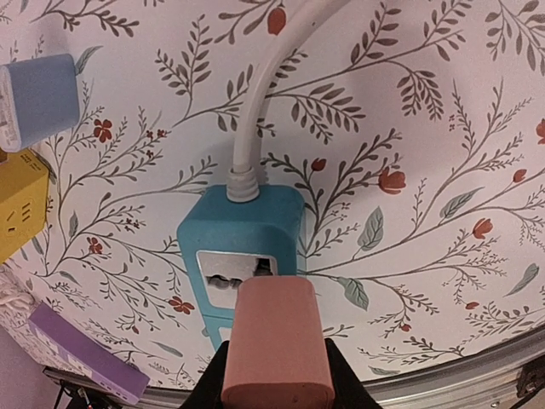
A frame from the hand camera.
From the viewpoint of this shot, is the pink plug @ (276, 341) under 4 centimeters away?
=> no
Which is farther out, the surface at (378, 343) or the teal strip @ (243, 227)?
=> the surface at (378, 343)
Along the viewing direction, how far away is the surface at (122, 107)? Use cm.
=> 12.3 centimeters
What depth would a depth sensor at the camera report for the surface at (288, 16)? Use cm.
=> 9.4 centimeters
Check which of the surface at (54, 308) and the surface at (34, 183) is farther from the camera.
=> the surface at (54, 308)
